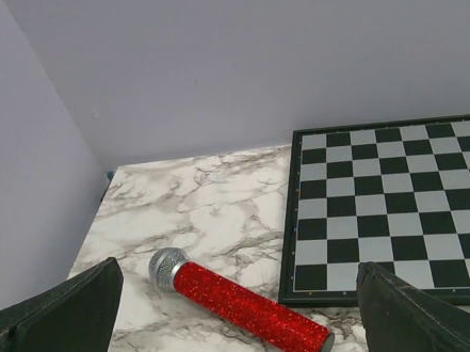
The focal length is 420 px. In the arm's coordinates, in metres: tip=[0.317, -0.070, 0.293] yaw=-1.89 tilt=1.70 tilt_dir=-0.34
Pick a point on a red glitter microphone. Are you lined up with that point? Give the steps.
Red glitter microphone: pixel (272, 321)
Where the gripper would land if lowered vertically: below the picture
Gap right in the picture ≈ -0.019 m
Gap up in the picture ≈ 0.136 m
Picture right, in the arm's axes = (cos(yaw), sin(yaw)) = (cos(-1.89), sin(-1.89)) = (-0.314, -0.949)
Picture up, in the arm's axes = (-sin(yaw), cos(yaw)) = (0.949, -0.314)
Move = gap right × picture right + gap up × picture up = -0.019 × (-0.314, -0.949) + 0.136 × (0.949, -0.314) = (0.135, -0.025) m
New position = tip + move = (0.317, -0.070) + (0.135, -0.025) = (0.452, -0.095) m
Distance to move = √(0.135² + (-0.025)²) = 0.137 m
Lined up (within 0.02 m)? 0.137 ≥ 0.02, so no
